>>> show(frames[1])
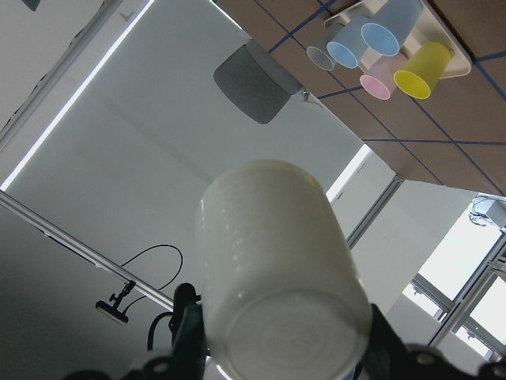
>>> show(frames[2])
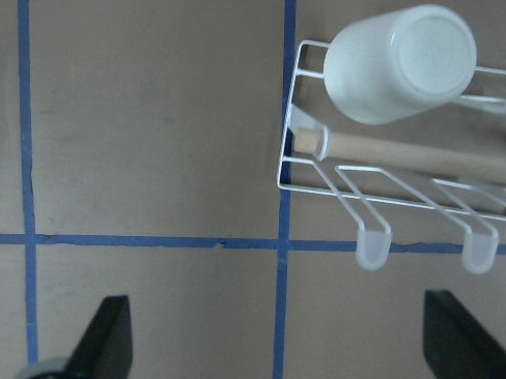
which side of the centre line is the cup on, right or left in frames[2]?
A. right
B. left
A.
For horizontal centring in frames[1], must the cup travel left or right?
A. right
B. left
B.
